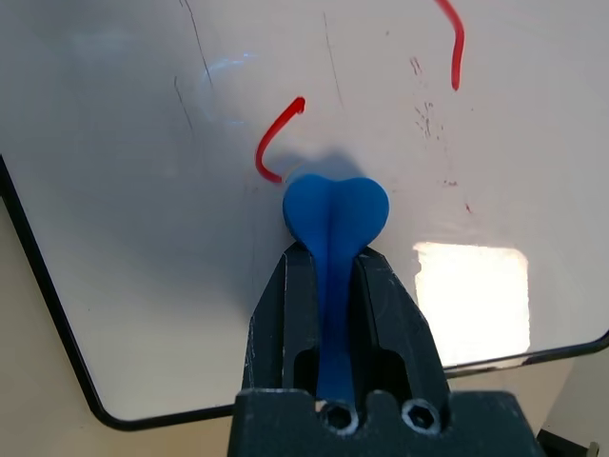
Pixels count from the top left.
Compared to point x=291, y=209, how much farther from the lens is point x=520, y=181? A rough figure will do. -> 28 mm
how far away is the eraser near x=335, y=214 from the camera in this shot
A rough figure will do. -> 111 mm
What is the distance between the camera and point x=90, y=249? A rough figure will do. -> 122 mm
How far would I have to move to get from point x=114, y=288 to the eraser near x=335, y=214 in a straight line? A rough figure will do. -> 79 mm
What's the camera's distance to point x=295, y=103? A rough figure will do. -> 119 mm
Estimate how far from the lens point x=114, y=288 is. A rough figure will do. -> 126 mm
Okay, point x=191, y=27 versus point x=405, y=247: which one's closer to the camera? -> point x=191, y=27
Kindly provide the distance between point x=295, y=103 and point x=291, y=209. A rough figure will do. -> 36 mm
